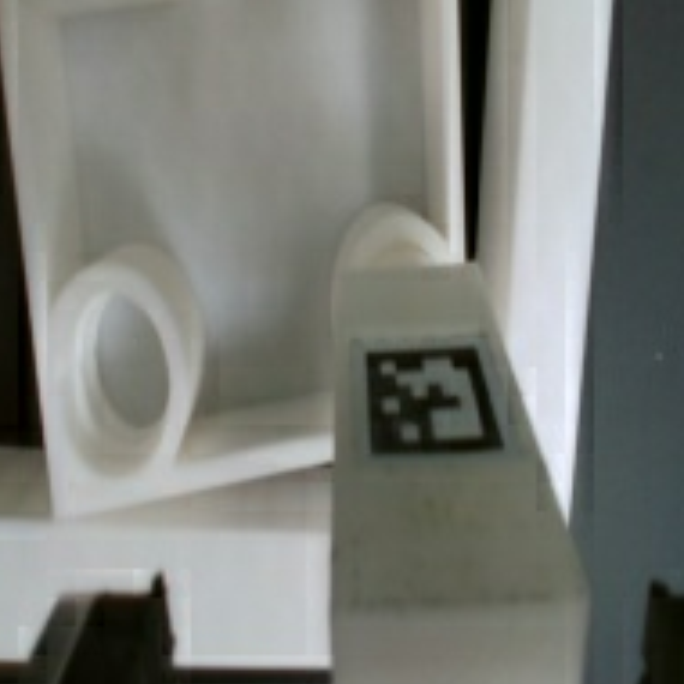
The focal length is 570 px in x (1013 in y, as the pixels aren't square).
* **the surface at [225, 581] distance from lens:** 0.14 m
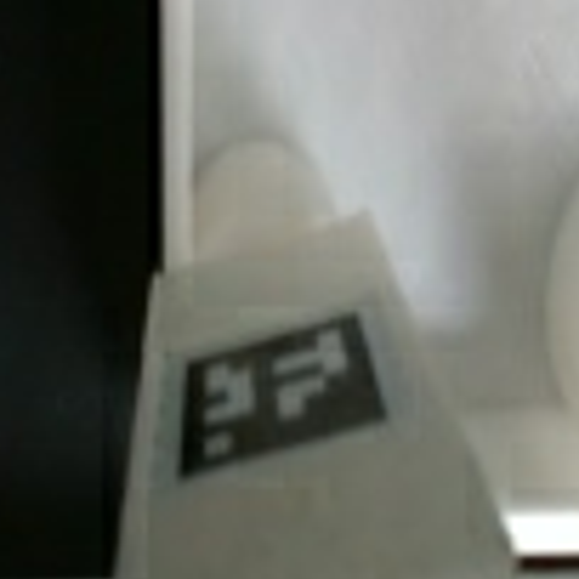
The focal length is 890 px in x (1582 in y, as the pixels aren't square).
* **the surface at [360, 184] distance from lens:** 0.16 m
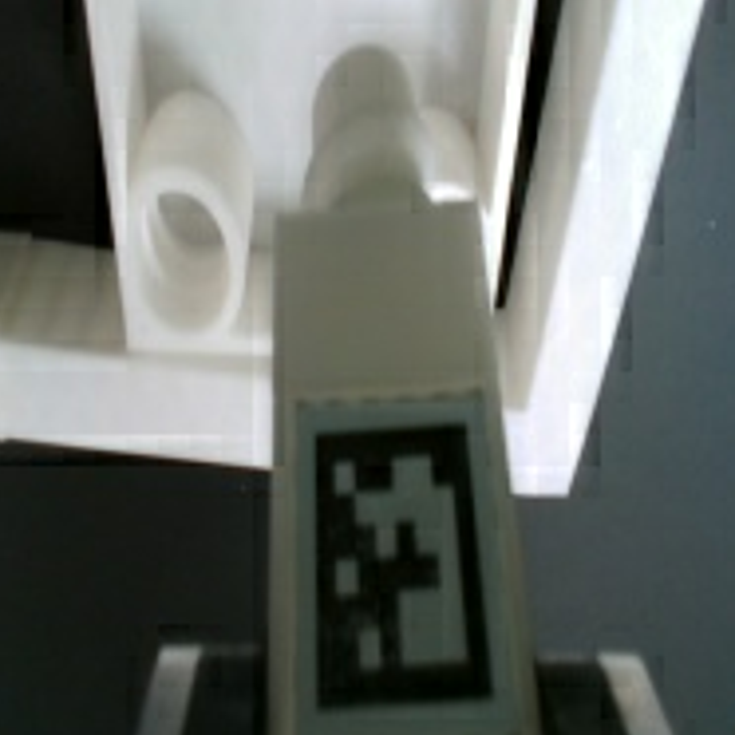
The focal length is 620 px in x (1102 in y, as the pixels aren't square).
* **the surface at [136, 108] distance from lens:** 0.16 m
